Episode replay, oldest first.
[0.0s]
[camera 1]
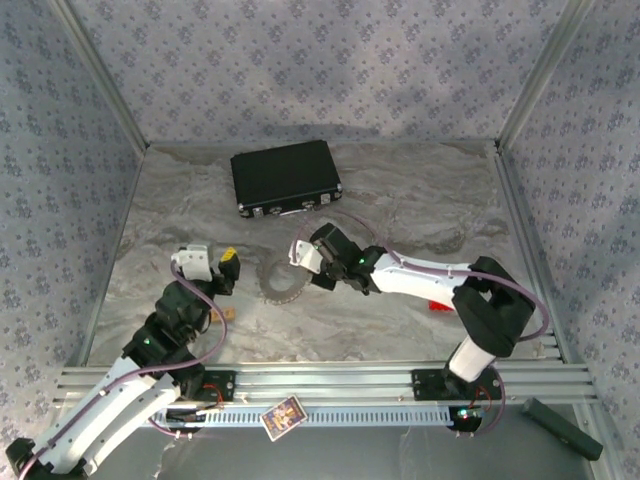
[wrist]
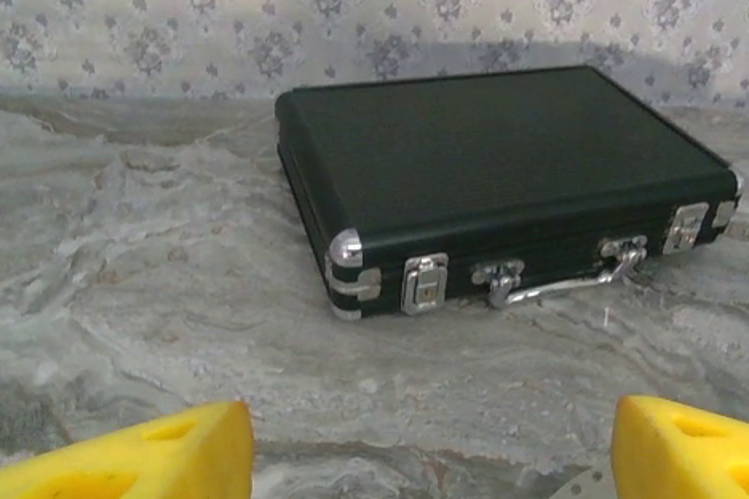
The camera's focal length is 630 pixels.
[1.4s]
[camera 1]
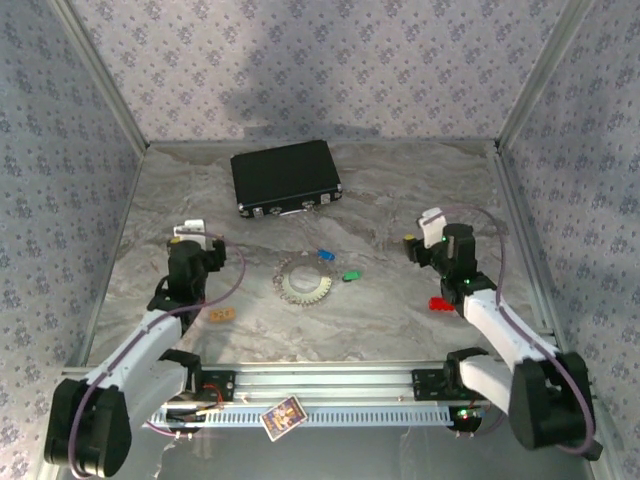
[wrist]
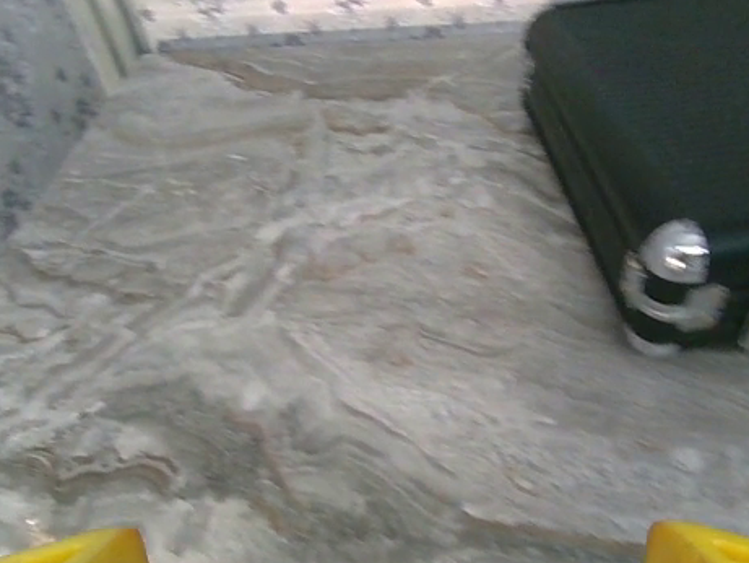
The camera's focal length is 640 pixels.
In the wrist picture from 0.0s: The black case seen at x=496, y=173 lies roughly 32.9 cm from the fingertips.
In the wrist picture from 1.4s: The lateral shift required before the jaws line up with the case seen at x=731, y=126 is 13.8 cm to the right.
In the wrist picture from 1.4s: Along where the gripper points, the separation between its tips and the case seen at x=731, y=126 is 19.7 cm.
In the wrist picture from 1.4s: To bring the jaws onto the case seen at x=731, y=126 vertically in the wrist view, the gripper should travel 3.3 cm up.
